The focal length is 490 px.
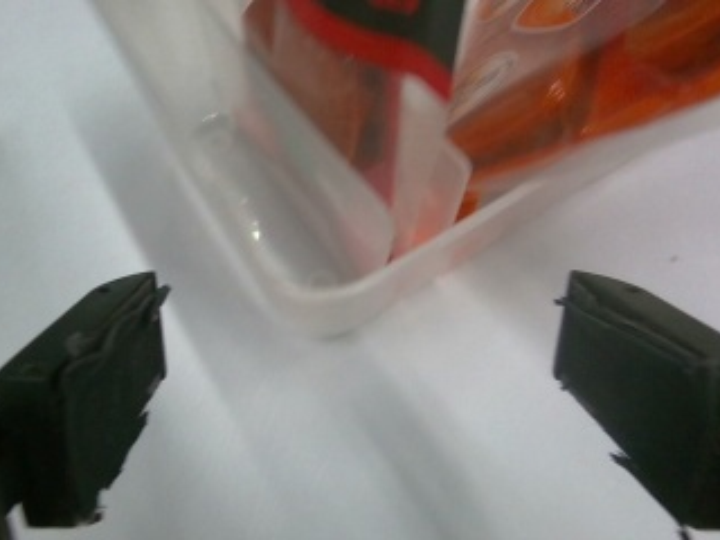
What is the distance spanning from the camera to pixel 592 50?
15.5 centimetres

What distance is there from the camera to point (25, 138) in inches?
8.64

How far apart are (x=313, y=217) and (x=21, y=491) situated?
155 mm

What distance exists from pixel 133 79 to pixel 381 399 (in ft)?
0.662

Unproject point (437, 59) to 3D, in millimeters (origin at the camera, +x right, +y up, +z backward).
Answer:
(18, 49, -114)

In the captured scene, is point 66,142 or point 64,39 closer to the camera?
point 66,142

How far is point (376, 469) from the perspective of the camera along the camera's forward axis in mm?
158

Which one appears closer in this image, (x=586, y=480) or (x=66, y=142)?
(x=586, y=480)

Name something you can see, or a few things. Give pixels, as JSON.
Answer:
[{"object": "clear plastic container", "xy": [338, 298]}]

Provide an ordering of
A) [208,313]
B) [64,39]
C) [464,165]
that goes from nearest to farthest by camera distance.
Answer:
[464,165]
[208,313]
[64,39]

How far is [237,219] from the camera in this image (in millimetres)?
202

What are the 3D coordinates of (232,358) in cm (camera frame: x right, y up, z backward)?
(-4.6, -3.2, -17.3)

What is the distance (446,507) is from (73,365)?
0.422ft

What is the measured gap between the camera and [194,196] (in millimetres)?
207

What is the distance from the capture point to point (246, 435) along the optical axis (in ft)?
0.528

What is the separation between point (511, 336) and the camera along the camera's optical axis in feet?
0.601

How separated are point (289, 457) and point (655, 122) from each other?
0.477 ft

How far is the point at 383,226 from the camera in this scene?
0.135m
